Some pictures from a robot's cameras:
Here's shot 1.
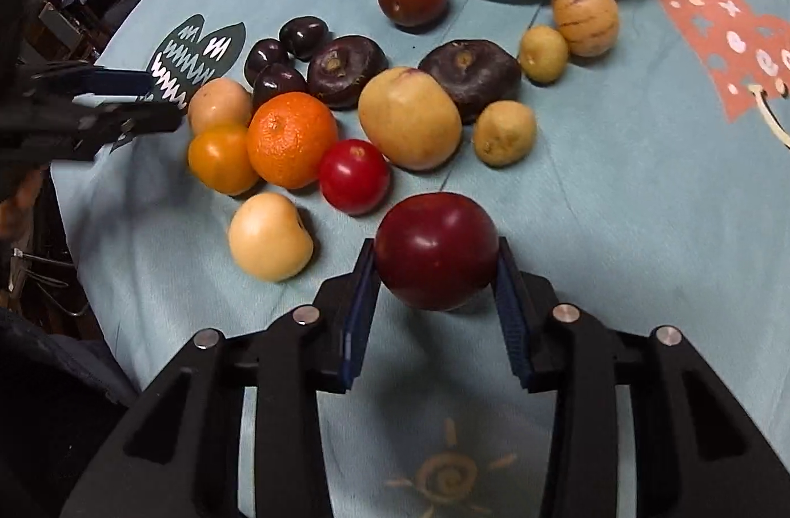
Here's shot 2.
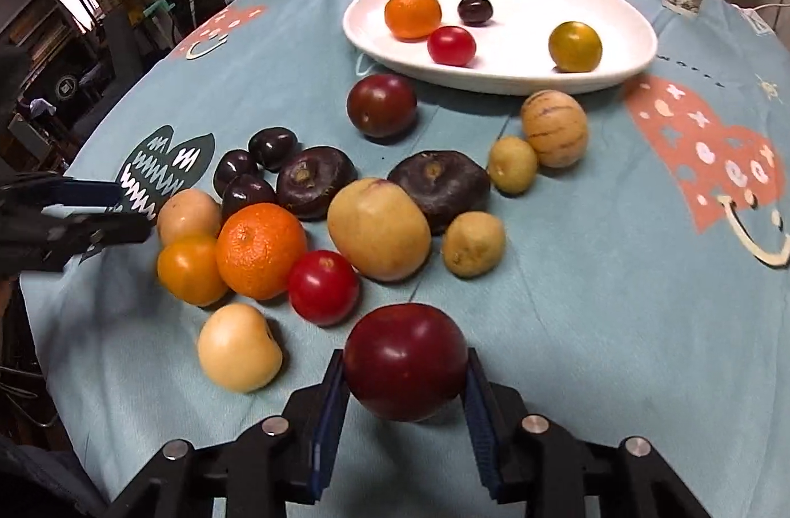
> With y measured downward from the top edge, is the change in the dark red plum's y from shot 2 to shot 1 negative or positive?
negative
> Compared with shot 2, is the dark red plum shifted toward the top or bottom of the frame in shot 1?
top
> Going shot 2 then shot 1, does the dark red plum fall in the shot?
no
